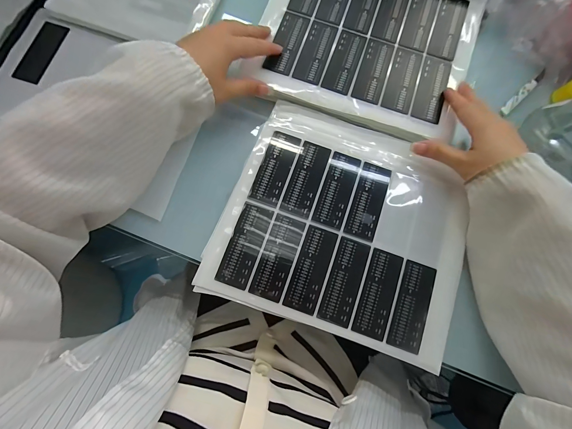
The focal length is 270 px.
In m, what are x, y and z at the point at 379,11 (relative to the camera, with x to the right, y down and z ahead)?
(0.125, -0.273, 0.364)

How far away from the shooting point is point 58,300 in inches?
9.90

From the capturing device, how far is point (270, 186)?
31.7cm

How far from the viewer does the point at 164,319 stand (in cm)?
32.2

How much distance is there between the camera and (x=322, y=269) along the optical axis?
0.981 feet

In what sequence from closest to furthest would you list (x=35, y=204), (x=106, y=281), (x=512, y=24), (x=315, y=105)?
(x=35, y=204) → (x=315, y=105) → (x=512, y=24) → (x=106, y=281)

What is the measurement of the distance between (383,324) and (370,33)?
1.189 feet

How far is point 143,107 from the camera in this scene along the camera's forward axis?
0.24m

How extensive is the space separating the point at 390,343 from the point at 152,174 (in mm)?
313

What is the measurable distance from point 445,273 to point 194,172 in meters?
0.32

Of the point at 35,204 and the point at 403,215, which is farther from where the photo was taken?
the point at 403,215

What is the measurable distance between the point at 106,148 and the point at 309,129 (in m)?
0.22

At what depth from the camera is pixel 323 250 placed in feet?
1.00

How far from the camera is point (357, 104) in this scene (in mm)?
336

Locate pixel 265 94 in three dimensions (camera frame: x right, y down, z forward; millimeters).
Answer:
(-25, -145, 330)

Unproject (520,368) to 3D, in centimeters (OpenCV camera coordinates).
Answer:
(22.5, 14.8, 26.0)

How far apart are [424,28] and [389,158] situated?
0.616 ft

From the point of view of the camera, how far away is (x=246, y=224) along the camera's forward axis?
12.05 inches

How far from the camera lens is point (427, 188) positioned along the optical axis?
0.33 metres

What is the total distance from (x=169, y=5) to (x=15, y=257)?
0.35 meters

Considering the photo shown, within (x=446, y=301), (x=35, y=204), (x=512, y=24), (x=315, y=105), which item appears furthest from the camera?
(x=512, y=24)

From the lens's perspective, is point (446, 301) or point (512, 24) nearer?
point (446, 301)

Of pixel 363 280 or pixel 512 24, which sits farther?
pixel 512 24
